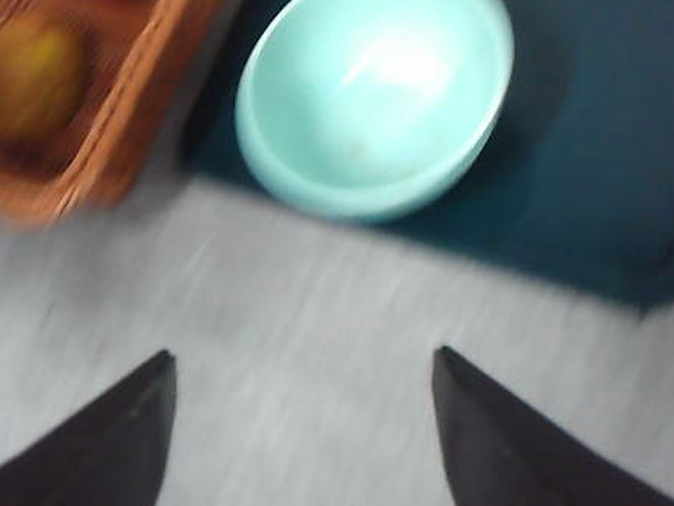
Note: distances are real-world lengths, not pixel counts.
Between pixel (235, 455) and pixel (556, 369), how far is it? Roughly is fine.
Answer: Around 150 mm
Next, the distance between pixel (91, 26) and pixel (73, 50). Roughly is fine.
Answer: Around 61 mm
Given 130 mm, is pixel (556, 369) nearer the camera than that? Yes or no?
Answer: No
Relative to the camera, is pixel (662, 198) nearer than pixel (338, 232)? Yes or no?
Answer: Yes
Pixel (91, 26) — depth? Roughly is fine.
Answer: Around 435 mm
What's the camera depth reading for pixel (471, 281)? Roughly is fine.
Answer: Around 324 mm
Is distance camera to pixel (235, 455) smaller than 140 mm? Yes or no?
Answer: No
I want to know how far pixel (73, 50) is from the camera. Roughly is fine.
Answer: Around 384 mm
